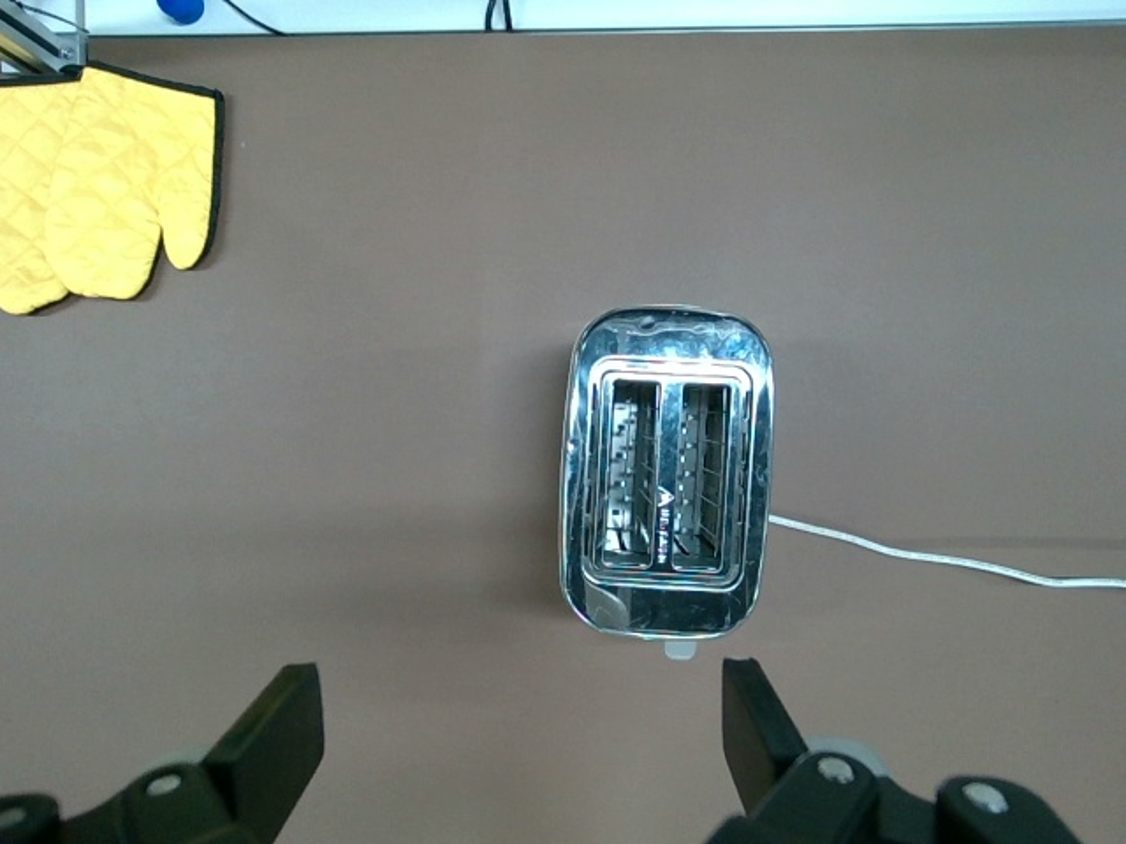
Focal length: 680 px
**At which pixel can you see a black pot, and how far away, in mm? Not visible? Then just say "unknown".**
unknown

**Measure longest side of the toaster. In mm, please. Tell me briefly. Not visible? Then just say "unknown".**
Best guess, 242 millimetres.

